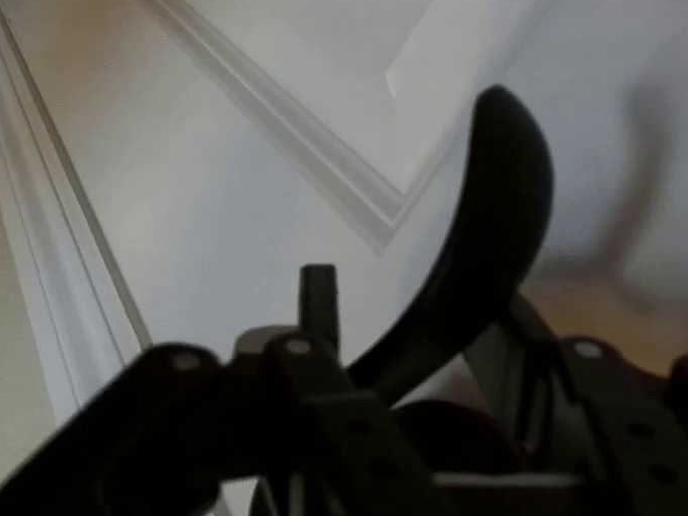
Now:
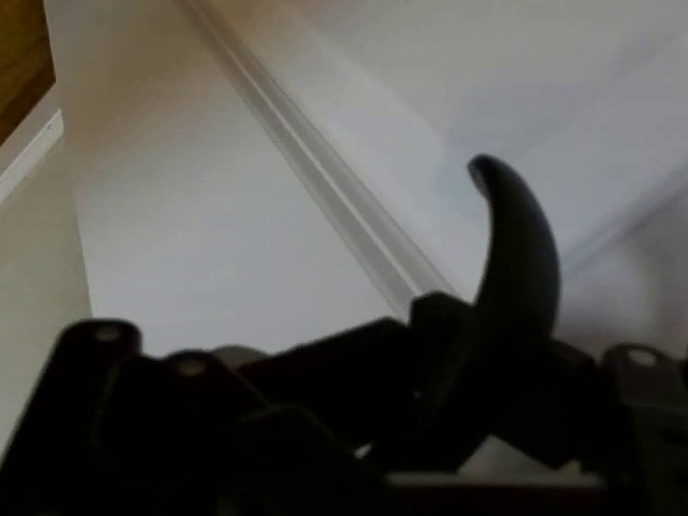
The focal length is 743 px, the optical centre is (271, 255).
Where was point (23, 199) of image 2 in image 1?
out of view
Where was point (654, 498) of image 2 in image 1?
on the gripper
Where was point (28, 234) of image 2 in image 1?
out of view
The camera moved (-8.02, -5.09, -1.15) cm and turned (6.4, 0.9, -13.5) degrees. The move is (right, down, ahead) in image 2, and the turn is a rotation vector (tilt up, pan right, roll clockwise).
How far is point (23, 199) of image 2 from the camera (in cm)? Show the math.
Same point in image 1: out of view, so can't triangulate
Depth ≈ 86.1 cm
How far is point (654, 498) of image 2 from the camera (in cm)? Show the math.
Same point in image 1: it moves with the camera, so can't triangulate
Depth ≈ 8.2 cm
